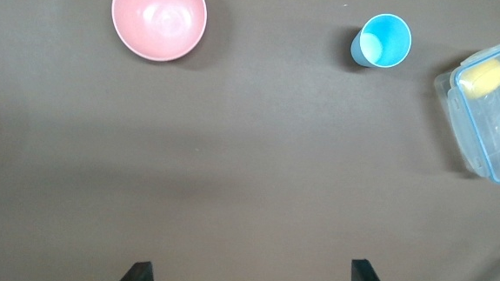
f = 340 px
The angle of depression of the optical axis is 84 degrees.
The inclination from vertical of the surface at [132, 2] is 48 degrees.
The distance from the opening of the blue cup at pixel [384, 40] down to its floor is 6.4 centimeters.
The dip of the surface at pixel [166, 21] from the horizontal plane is 1 degree.
